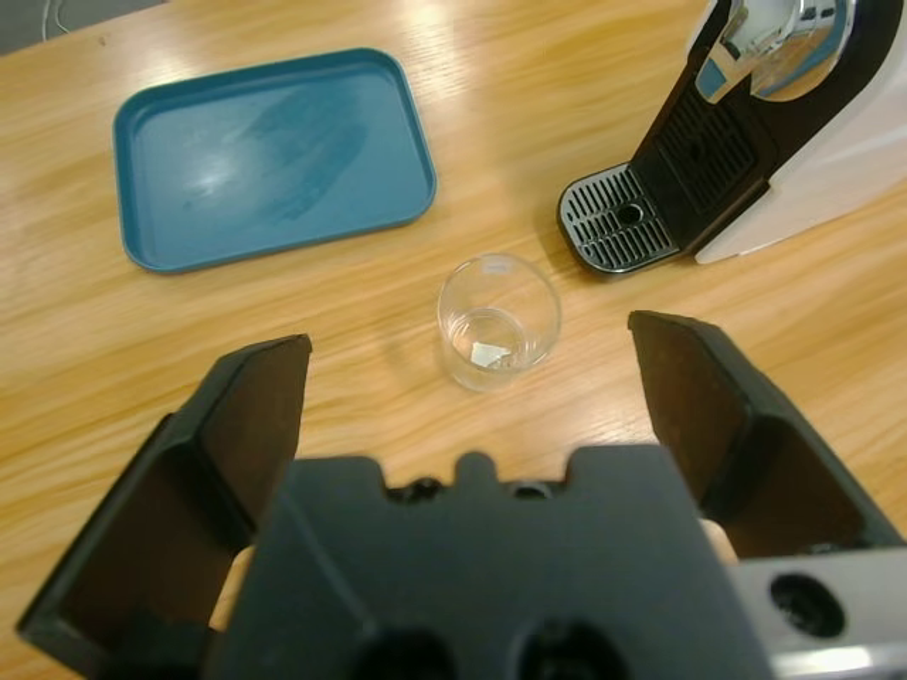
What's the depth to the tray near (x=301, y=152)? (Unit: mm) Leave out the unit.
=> 344
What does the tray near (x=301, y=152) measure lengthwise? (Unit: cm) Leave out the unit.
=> 24.0
